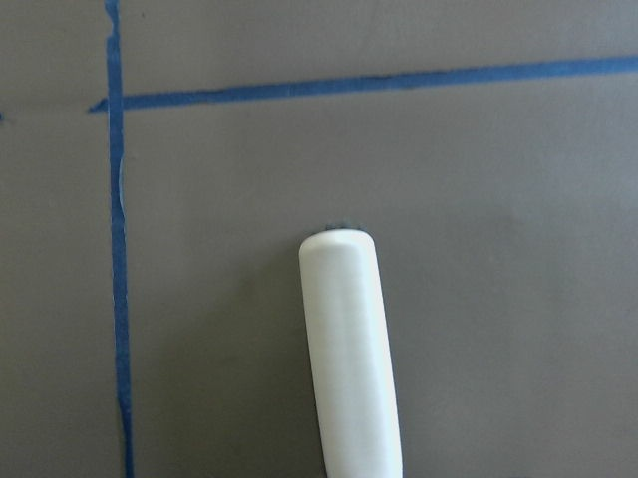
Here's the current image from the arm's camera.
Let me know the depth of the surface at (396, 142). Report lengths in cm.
It's roughly 29 cm from the lens.

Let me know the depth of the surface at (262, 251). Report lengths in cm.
It's roughly 29 cm from the lens.

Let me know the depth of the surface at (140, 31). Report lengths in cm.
It's roughly 30 cm from the lens.

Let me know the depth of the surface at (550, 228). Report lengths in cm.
It's roughly 28 cm from the lens.

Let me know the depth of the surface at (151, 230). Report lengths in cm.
It's roughly 30 cm from the lens.

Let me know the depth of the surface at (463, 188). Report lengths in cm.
It's roughly 28 cm from the lens.

